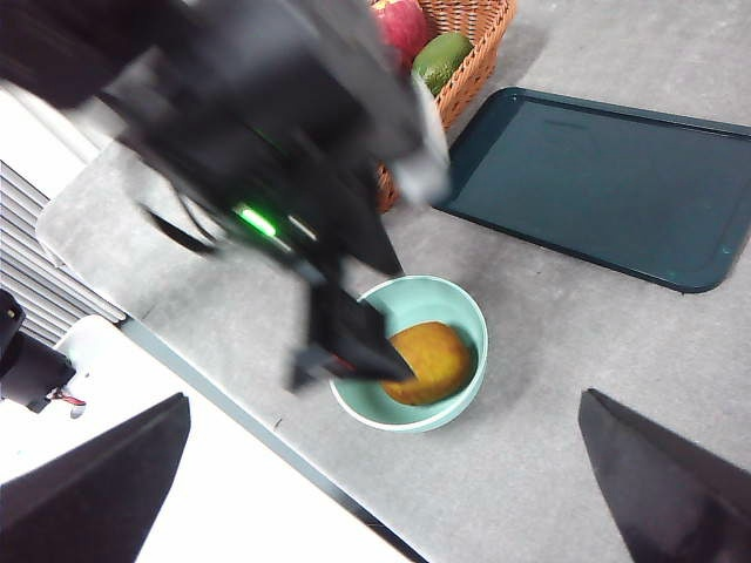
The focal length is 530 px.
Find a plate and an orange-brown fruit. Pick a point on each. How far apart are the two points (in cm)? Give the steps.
Plate: pixel (600, 182), depth ≈ 45.6 cm
Orange-brown fruit: pixel (433, 358), depth ≈ 37.6 cm
Gap across the image ≈ 20.5 cm
Depth gap = 45.6 − 37.6 = 8.0 cm
Distance = √(gap across the image² + depth gap²) = √(20.5² + 8.0²) = 22.0 cm
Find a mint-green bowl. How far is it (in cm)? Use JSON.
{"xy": [465, 317], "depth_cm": 40.0}
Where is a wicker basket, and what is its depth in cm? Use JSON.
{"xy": [469, 70], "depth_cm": 50.7}
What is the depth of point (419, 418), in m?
0.385
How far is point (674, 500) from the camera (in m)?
0.088
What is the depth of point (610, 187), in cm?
44.9
